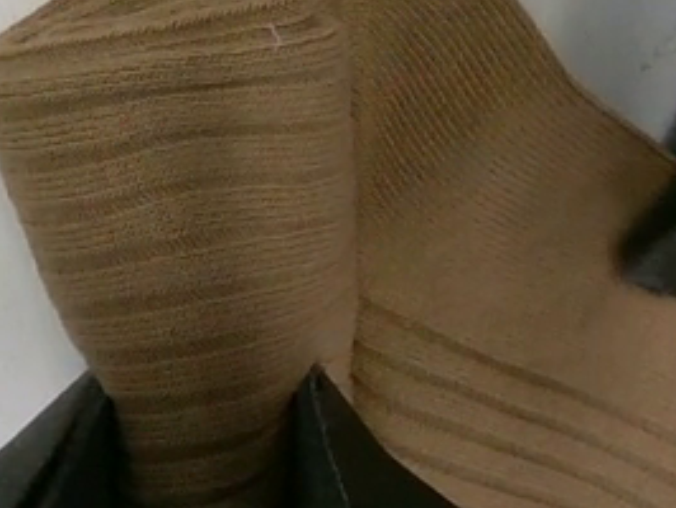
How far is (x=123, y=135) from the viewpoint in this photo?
11.7 cm

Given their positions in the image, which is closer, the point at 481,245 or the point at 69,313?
the point at 69,313

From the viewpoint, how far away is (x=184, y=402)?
0.126m

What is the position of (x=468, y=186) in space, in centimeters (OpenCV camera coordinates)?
(1.9, -1.0, 14.8)

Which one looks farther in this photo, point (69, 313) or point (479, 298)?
point (479, 298)

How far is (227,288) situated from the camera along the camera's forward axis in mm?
123

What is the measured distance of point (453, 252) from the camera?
15.1 cm

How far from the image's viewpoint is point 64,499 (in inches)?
3.95

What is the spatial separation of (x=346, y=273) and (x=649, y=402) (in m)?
0.061

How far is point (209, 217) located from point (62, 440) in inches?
1.24

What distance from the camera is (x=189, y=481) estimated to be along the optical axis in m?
0.129

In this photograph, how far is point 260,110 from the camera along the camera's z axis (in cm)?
12.1

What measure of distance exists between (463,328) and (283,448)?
3.6cm

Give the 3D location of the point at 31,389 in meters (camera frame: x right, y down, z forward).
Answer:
(-0.049, 0.022, 0.156)

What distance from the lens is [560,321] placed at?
0.159m

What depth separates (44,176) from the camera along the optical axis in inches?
4.65

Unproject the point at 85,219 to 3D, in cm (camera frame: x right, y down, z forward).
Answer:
(-3.1, -0.4, 11.9)

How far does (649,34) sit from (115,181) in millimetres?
86
